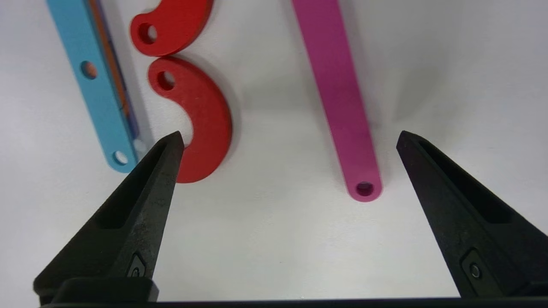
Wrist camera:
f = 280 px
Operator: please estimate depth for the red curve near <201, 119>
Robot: The red curve near <201, 119> appears at a camera distance of 14.3 cm.
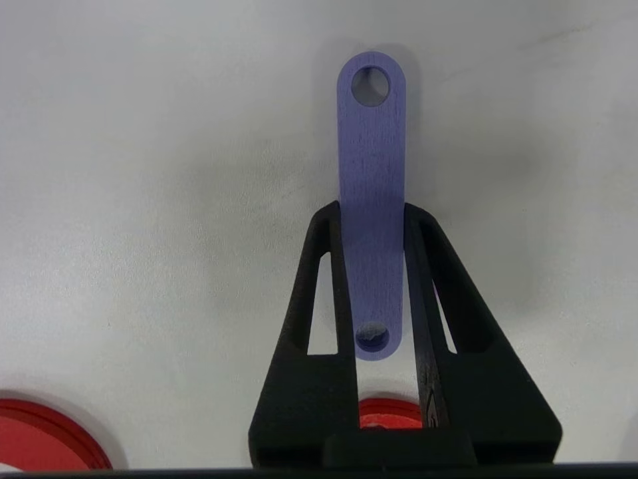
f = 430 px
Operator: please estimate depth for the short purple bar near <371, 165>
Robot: The short purple bar near <371, 165> appears at a camera distance of 10.8 cm.
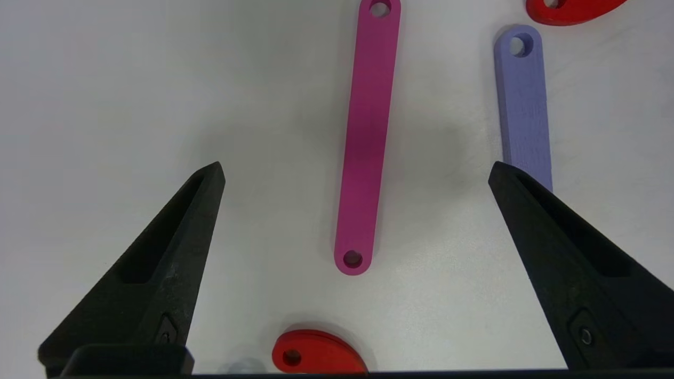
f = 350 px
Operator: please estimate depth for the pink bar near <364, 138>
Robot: The pink bar near <364, 138> appears at a camera distance of 15.5 cm.
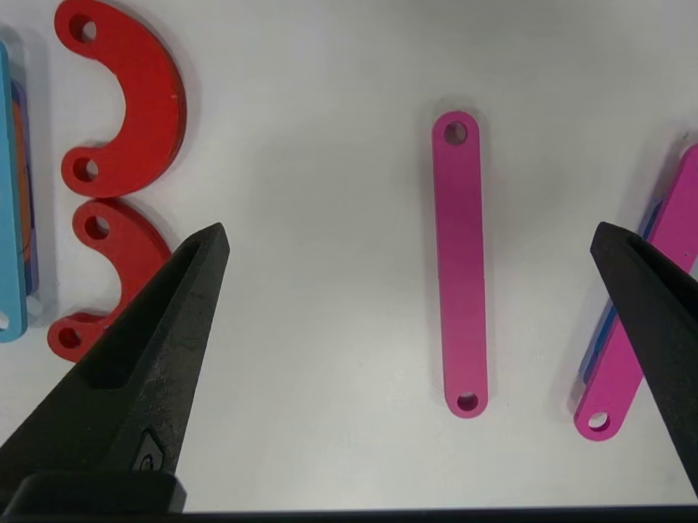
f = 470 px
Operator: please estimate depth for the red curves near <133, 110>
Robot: The red curves near <133, 110> appears at a camera distance of 17.8 cm.
